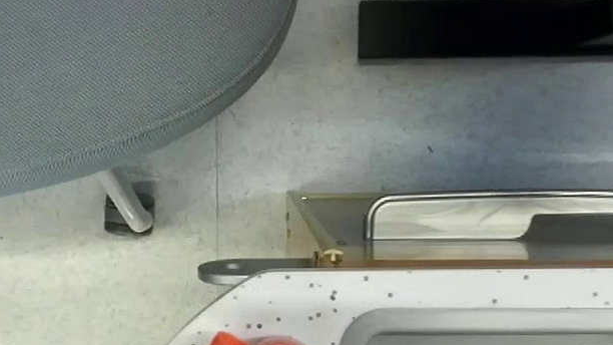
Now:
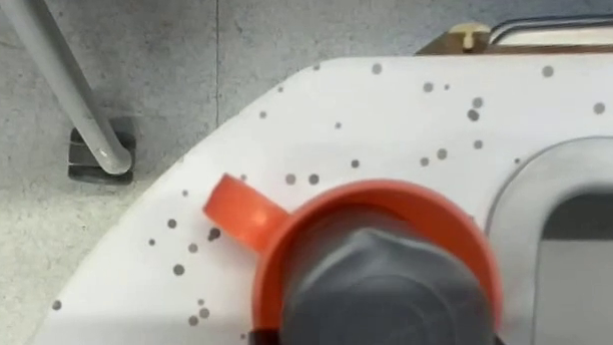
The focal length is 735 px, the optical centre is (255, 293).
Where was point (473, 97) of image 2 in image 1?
[332, 290]
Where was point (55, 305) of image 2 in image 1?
out of view
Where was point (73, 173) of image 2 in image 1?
[108, 227]
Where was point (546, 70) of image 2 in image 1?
[365, 278]
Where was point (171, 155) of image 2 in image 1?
[182, 210]
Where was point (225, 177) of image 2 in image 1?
[218, 333]
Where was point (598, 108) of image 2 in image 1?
[390, 295]
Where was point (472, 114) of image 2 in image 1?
[331, 297]
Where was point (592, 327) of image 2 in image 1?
out of view
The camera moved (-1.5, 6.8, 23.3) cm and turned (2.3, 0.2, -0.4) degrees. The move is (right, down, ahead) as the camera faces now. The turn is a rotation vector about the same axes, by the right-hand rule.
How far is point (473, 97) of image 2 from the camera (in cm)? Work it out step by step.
In image 1: (332, 290)
Lens distortion: small
Without the rotation = (332, 290) rotated by (-2.3, -0.2, 0.4) degrees = (329, 320)
Parallax in y = 320 - 97 = 223 px
Pixels from centre = 320 - 293 = 27 px
Depth = (focal length * move down - pixels from centre * move ahead) / parallax = (735 * 6.8 - 27 * 23.3) / 223 = (4998 - 629.1) / 223 = 4368.9 / 223 = 19.6 cm
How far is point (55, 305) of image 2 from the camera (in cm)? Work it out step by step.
In image 1: out of view, so can't triangulate
Depth by eye ≈ 21.6 cm
